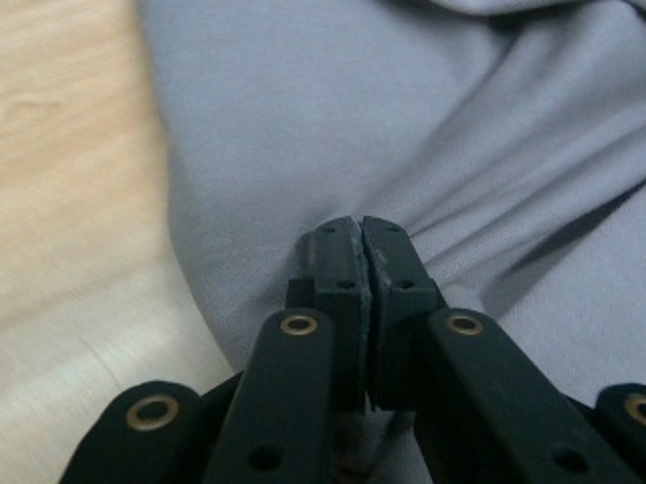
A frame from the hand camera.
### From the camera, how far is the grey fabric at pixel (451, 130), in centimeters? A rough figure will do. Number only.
12

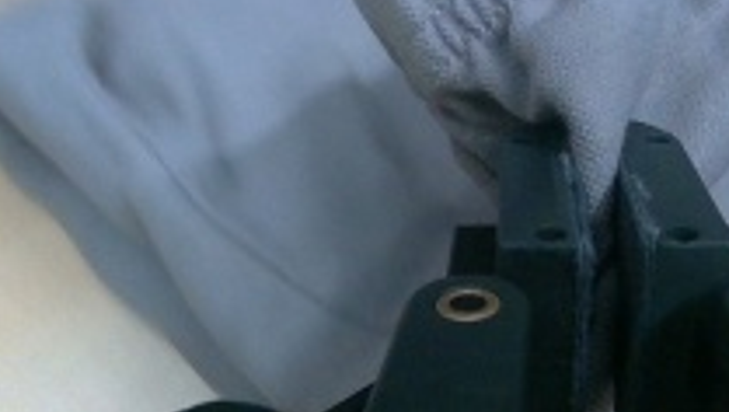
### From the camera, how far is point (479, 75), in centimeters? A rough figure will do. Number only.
10

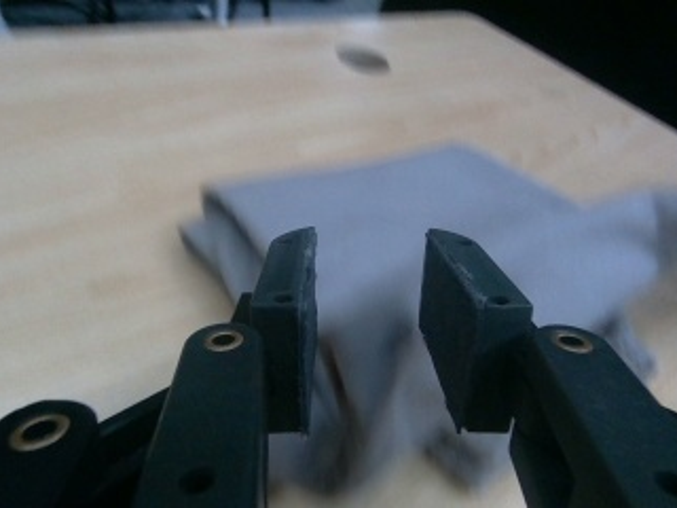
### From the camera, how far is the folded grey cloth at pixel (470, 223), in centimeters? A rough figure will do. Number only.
24

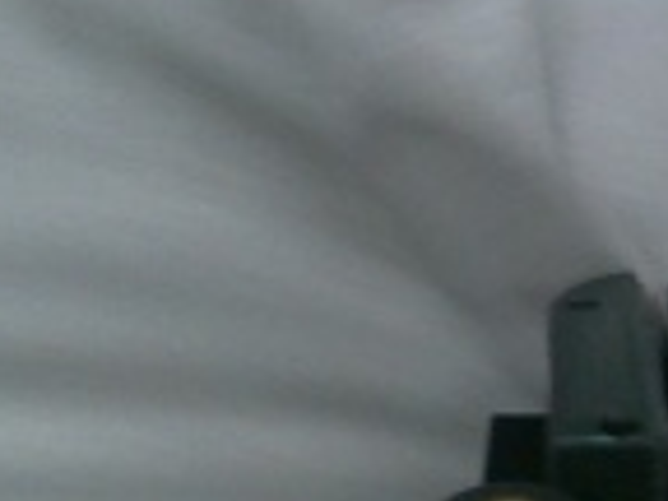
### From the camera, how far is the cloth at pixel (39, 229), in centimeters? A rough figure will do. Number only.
11

